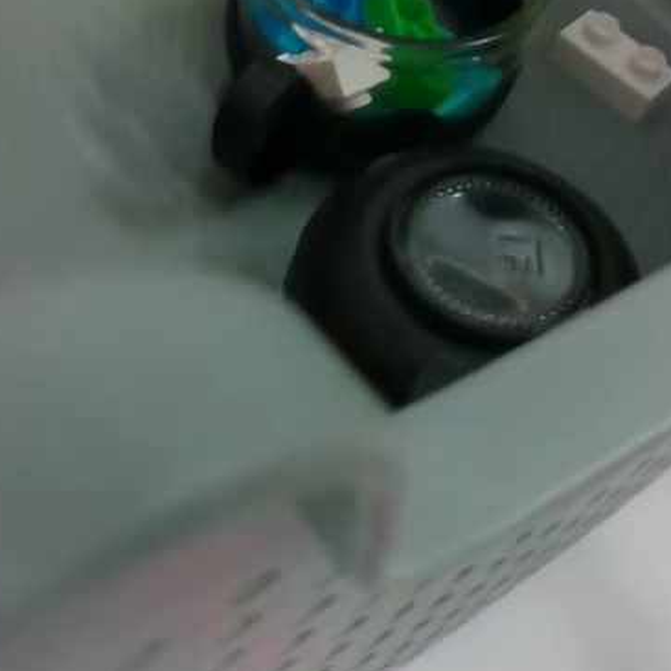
<question>Verify: width of the white block > 30 mm? Format: JSON</question>
<answer>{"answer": false}</answer>
<question>How long is the white block, measured along its longest visible side in mm? Format: JSON</question>
<answer>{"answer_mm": 32}</answer>
<question>If I'm looking through this camera, how far away is the black teacup in mm? Format: JSON</question>
<answer>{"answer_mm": 217}</answer>
<question>What's the distance between the jar at (394, 28) and the black teacup at (458, 265) in mm? Format: JSON</question>
<answer>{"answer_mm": 80}</answer>
